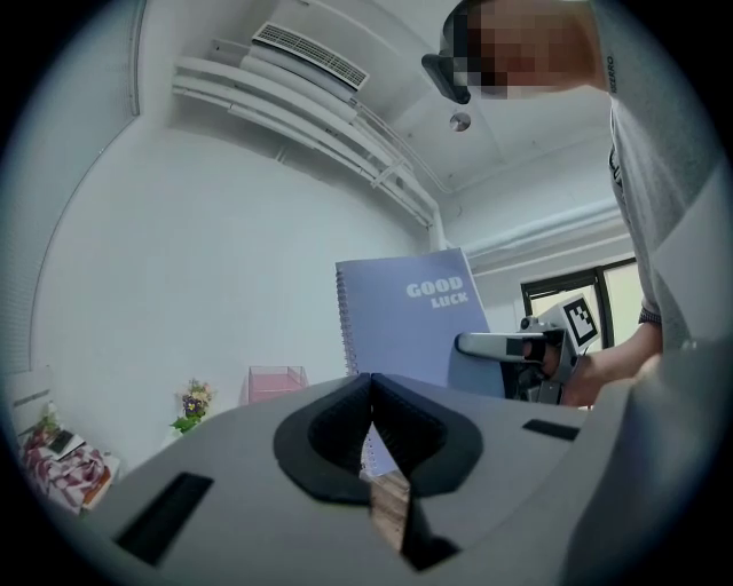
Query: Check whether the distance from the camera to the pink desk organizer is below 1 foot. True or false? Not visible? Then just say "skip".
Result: False
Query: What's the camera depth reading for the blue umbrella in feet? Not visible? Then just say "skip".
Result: skip
